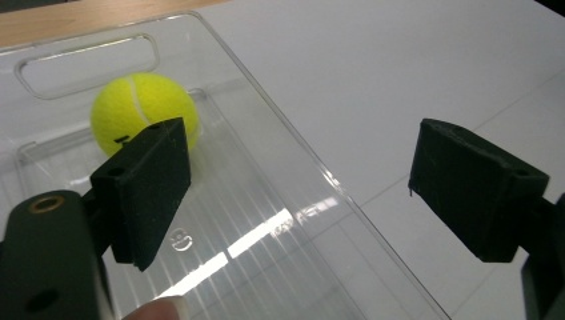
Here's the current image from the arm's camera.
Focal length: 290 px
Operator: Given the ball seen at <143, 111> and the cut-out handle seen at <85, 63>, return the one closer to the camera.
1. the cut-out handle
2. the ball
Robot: 2.
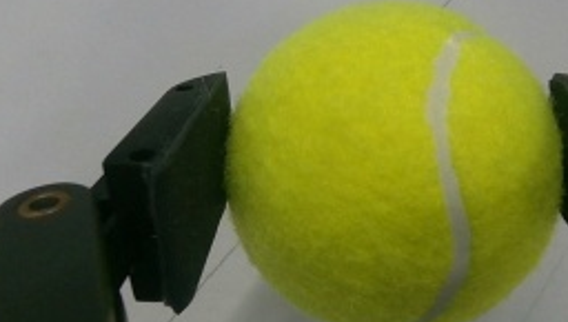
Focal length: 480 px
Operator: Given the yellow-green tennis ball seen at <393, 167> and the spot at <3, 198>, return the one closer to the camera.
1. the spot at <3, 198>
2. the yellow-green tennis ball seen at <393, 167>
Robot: 2.
